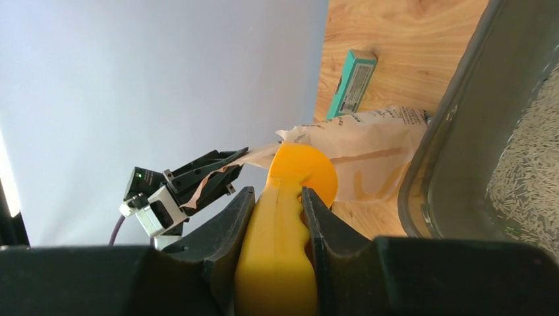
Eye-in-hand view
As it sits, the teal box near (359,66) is 4.6 cm tall.
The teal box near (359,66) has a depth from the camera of 55.6 cm.
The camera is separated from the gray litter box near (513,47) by 24.9 cm.
